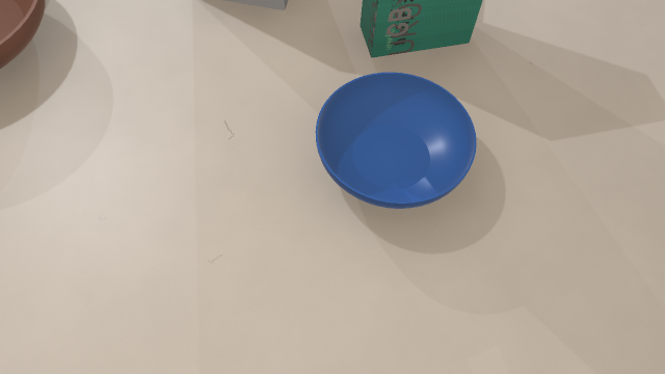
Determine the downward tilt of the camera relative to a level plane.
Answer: 59 degrees
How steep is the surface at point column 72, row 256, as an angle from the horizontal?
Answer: 0 degrees
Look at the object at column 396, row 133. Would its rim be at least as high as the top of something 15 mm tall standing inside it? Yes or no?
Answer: yes
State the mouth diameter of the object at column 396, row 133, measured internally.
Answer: 82 mm
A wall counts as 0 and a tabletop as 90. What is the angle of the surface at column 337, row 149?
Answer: 59 degrees
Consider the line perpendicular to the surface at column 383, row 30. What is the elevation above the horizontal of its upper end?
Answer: 0 degrees
